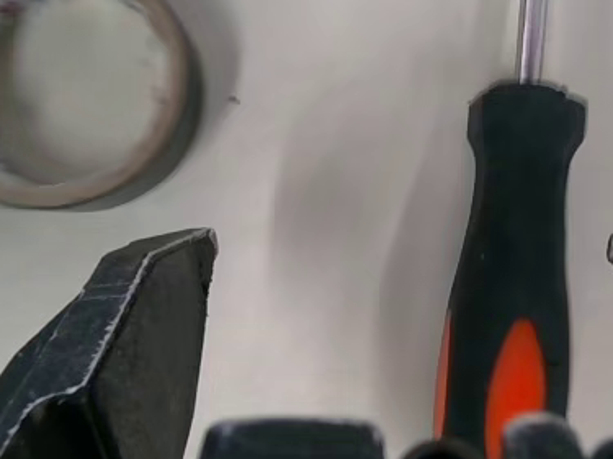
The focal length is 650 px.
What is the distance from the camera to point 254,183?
0.139 m

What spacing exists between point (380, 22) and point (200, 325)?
8.0 centimetres

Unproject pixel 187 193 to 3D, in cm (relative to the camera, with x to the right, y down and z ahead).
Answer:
(-2.5, -0.8, 14.0)

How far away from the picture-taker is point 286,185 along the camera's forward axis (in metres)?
0.139

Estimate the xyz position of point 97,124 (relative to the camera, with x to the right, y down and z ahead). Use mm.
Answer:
(-43, -22, 140)

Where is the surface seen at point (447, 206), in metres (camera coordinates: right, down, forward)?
(0.030, -0.005, 0.136)

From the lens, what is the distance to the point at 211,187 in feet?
0.458

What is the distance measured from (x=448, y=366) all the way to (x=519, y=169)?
0.039m

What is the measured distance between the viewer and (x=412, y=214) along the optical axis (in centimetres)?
13.7

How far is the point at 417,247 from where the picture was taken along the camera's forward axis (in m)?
0.136

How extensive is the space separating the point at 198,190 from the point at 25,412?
85mm

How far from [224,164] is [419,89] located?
0.045 m

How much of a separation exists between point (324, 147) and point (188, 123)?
0.093 feet

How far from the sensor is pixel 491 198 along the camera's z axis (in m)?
0.120

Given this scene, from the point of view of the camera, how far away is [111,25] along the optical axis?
0.462 feet

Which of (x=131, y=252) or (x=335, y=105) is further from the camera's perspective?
(x=335, y=105)

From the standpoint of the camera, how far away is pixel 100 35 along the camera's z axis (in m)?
0.141

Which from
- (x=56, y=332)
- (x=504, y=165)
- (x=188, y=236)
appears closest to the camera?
(x=56, y=332)

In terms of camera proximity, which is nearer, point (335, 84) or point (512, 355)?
point (512, 355)

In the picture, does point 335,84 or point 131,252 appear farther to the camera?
point 335,84

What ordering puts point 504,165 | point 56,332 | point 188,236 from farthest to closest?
point 504,165 → point 188,236 → point 56,332

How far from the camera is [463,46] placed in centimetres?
13.8
